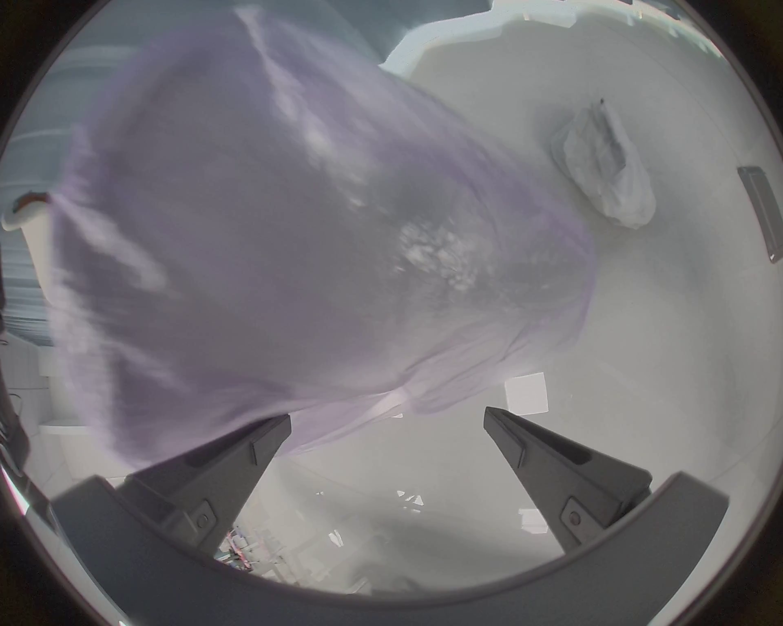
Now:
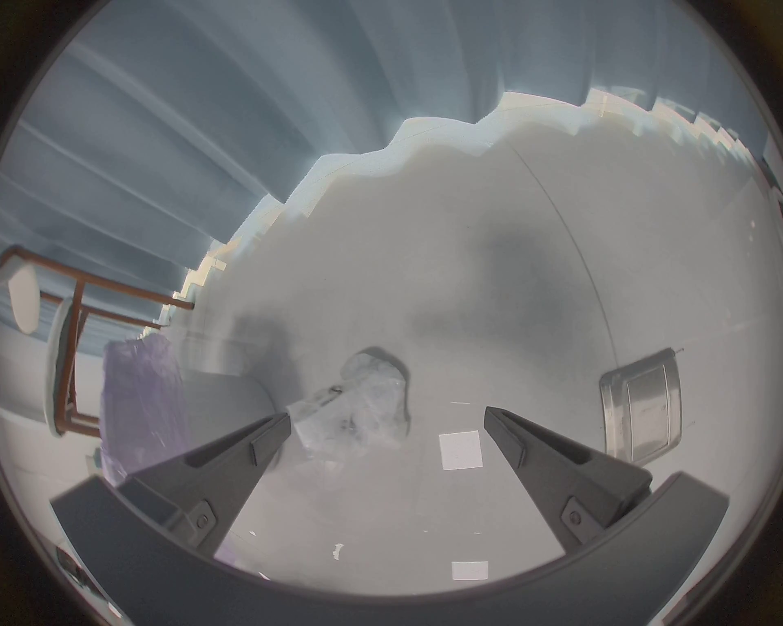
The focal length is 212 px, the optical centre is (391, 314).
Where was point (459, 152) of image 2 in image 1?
out of view
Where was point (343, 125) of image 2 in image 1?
out of view
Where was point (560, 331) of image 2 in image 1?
out of view
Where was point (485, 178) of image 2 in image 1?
out of view
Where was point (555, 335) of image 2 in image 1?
out of view
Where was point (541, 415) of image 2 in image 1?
out of view
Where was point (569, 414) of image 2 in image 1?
out of view
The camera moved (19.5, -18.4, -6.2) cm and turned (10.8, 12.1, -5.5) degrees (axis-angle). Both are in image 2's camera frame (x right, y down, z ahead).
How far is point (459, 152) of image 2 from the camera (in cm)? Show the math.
In image 1: out of view, so can't triangulate
Estimated depth ≈ 28.2 cm
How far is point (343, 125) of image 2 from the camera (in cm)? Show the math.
In image 1: out of view, so can't triangulate
Estimated depth ≈ 27.4 cm
